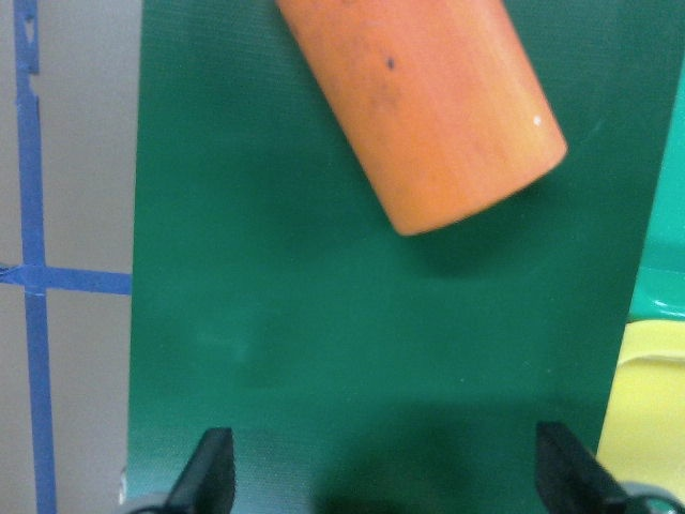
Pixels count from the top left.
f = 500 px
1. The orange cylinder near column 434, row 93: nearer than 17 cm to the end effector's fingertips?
Yes.
